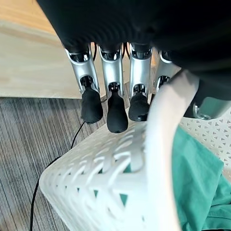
Does pixel (x=39, y=152) or pixel (x=106, y=170) sit farther from the camera?

pixel (x=39, y=152)

So is pixel (x=52, y=120) further from the camera than 2 m, would you say?

no

quick check: pixel (x=109, y=38) or pixel (x=55, y=129) closer to cam?

pixel (x=109, y=38)

Compute the depth of pixel (x=67, y=41) in camera coordinates.

roughly 0.075 m

how far is it pixel (x=109, y=38) to pixel (x=52, y=120)

roughly 0.707 m

From pixel (x=39, y=152), how far is pixel (x=182, y=60)?

roughly 0.715 m

how far away is pixel (x=106, y=170) from pixel (x=67, y=41)

roughly 0.078 m

